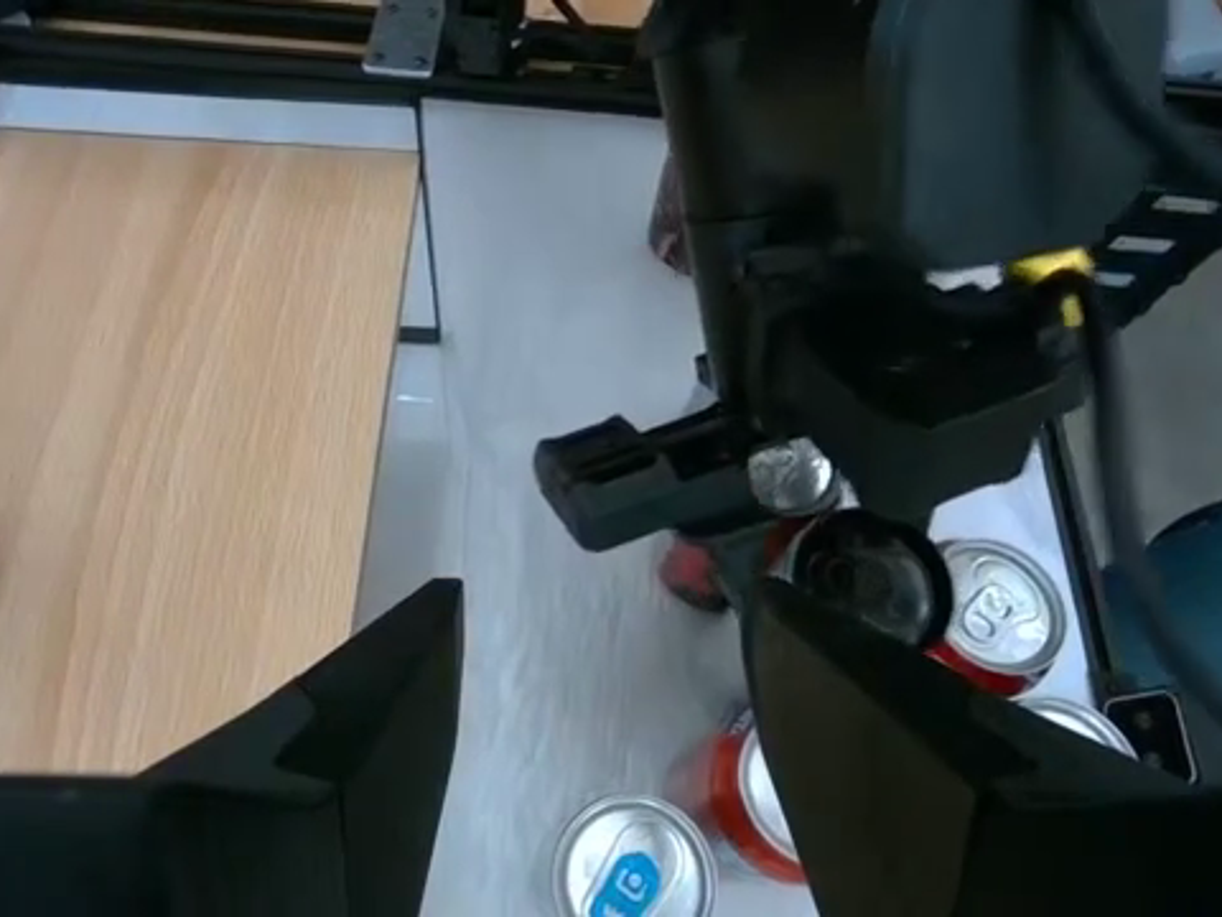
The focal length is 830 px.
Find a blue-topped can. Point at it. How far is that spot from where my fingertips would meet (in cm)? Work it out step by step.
Where the fingertips would meet: pixel (598, 610), depth ~ 11.0 cm
Blue-topped can: pixel (630, 862), depth ~ 25.9 cm
Forward = object depth - fingertip depth = 25.9 - 11.0 = 14.9 cm
Right of the fingertips ~ 2.4 cm
Down from the fingertips ~ 10.6 cm
Straight-line distance = sqrt(forward**2 + right**2 + down**2) = sqrt(14.9**2 + 2.4**2 + 10.6**2) = 18.4 cm
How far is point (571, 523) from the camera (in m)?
0.25
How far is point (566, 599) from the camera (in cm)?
43.6
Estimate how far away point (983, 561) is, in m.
0.32
